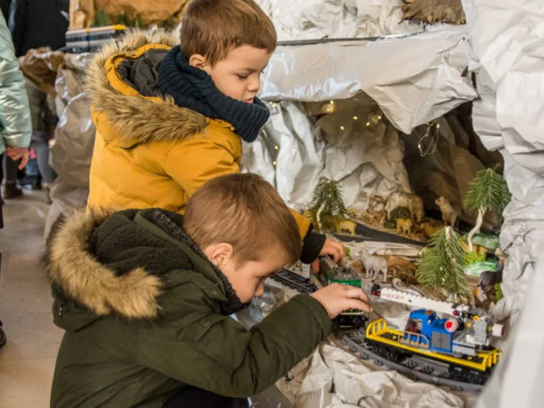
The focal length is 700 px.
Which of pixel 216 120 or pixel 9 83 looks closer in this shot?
pixel 216 120

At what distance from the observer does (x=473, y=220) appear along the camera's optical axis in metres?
2.33

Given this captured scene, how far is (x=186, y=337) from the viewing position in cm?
116

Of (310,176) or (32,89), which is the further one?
(32,89)

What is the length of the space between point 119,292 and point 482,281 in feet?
3.10

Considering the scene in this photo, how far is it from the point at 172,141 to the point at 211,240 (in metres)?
0.43

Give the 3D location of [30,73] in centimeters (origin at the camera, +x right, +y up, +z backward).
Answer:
(-121, 66, -347)

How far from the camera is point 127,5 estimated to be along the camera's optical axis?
9.79 ft

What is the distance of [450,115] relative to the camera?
243 centimetres

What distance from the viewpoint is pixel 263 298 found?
1.80m

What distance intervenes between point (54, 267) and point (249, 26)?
69cm

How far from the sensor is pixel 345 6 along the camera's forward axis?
238cm

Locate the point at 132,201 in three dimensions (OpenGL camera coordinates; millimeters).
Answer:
(-339, 7, -1699)

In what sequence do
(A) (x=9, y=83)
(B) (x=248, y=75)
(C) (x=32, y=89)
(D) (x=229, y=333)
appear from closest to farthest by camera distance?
(D) (x=229, y=333)
(B) (x=248, y=75)
(A) (x=9, y=83)
(C) (x=32, y=89)

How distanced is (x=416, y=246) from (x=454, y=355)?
0.81 metres

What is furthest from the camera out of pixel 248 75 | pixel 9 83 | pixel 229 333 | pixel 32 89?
pixel 32 89

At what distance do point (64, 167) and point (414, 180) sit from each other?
156 cm

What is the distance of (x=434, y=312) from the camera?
54.3 inches

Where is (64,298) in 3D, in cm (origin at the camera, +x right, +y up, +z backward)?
(-38, -17, -127)

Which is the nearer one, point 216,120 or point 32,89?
point 216,120

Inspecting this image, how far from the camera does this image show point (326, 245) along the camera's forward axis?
167 cm

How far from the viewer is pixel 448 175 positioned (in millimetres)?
2503

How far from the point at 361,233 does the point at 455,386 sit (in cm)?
98
